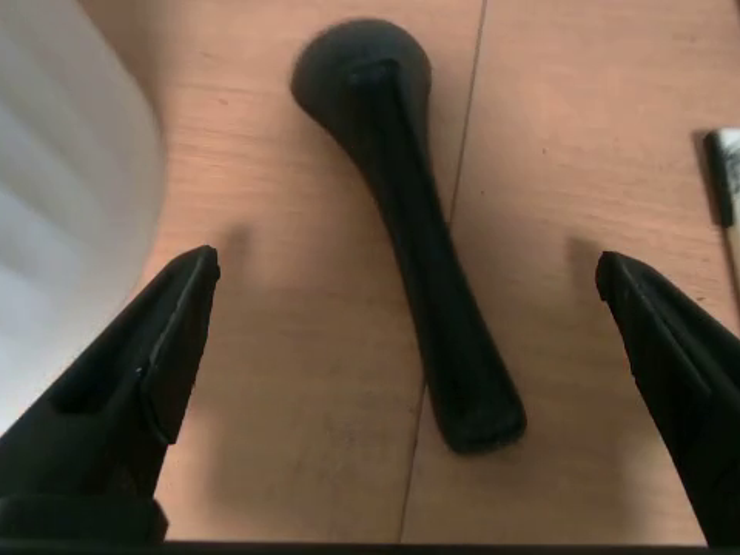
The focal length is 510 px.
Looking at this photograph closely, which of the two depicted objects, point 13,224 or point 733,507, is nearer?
point 733,507

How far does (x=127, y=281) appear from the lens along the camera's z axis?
0.508ft

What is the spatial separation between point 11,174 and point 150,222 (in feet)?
0.185

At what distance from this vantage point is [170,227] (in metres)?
0.175

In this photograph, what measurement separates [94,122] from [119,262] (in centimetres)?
4.0

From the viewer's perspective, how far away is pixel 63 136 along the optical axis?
0.121 m

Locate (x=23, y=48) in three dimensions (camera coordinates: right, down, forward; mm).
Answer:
(-75, -50, 108)

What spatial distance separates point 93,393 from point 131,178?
9.0 centimetres

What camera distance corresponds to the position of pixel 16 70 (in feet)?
0.348

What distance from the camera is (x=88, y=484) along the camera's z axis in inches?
2.62

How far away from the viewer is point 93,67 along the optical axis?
13.9 cm

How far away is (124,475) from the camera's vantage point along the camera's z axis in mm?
76

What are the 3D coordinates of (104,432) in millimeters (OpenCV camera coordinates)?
(-38, 22, 72)

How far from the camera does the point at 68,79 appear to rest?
0.124 meters

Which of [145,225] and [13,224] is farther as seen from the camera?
[145,225]

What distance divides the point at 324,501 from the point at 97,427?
9.4 cm

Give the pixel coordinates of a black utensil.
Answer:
(407, 245)

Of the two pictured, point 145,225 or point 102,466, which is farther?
point 145,225
